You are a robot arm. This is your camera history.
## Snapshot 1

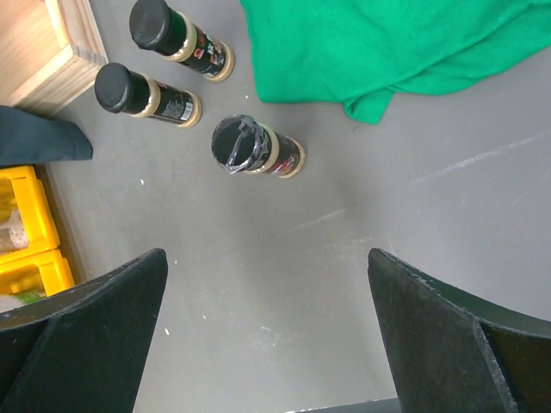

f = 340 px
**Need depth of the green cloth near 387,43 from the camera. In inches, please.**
~10.9 in

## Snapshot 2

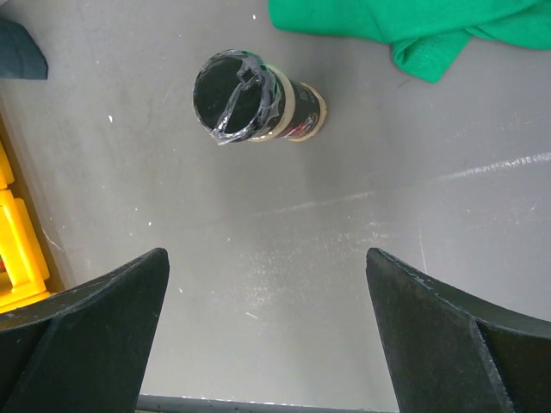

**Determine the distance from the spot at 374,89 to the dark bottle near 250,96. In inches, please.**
~4.5 in

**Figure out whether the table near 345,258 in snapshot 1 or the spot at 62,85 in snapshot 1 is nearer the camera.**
the table near 345,258 in snapshot 1

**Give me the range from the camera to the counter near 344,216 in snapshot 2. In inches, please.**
~10.0 in

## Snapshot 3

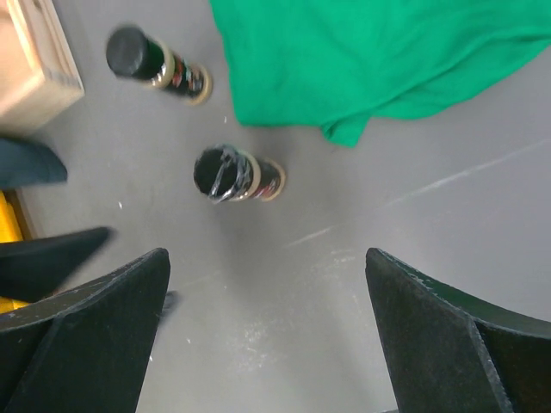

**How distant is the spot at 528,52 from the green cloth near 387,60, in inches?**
~4.0 in

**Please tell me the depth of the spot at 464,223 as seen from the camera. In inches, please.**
~11.2 in

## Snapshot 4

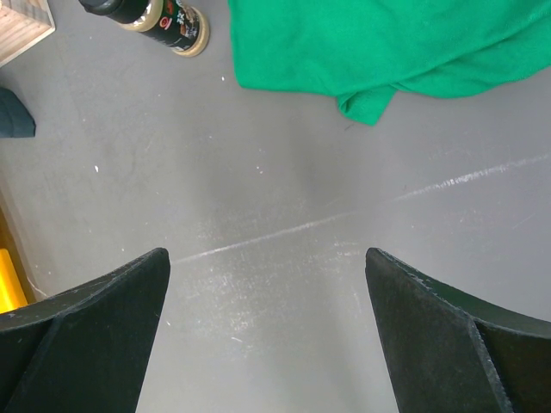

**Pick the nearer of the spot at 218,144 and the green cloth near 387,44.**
the green cloth near 387,44

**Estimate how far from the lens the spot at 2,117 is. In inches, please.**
~13.6 in

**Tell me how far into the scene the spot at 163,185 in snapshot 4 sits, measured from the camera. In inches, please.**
~13.0 in

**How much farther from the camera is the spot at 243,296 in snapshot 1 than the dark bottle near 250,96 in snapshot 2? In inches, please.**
8.7 in

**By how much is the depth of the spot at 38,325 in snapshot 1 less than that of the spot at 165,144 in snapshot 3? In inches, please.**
12.1 in

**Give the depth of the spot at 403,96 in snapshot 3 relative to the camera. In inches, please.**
~11.1 in

